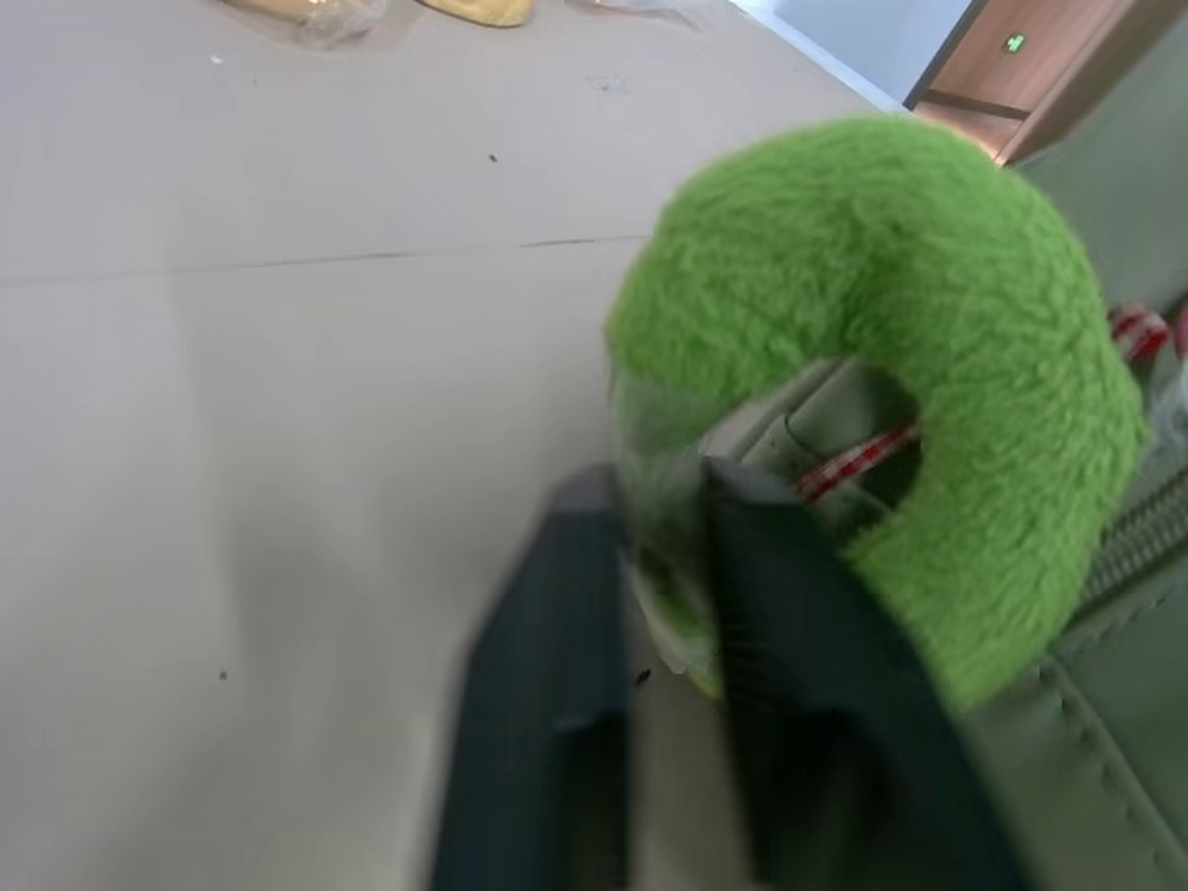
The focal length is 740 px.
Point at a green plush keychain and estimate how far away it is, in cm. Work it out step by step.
Position in the image: (873, 240)
Edges: (644, 250), (1113, 510)
Apparent span = sqrt((1113 - 644)**2 + (510 - 250)**2) = 536 px
True span ~ 5.8 cm
Distance = focal length * true span / apparent span = 740 * 5.8 / 536 = 8.0 cm
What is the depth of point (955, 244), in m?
0.07
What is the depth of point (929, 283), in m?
0.08
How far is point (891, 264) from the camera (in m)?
0.08
